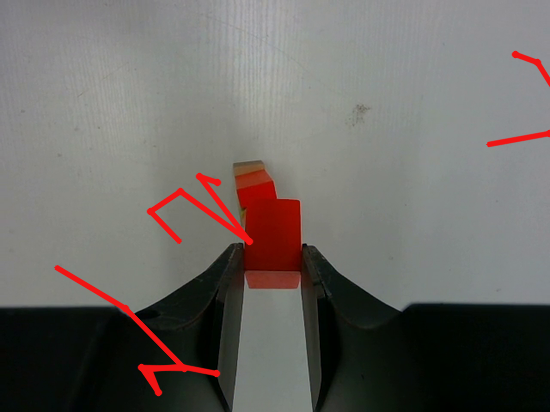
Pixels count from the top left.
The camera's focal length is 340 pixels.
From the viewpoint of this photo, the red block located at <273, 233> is 0.150 m away.
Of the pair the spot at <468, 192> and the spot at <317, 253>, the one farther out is the spot at <468, 192>.
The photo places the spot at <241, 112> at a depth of 0.273 m.
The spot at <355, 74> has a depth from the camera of 0.276 m.
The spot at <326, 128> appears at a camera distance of 0.285 m.
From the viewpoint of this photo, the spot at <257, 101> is 0.272 m away.
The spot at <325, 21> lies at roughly 0.262 m from the camera.
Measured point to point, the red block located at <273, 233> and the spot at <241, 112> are 0.153 m apart.
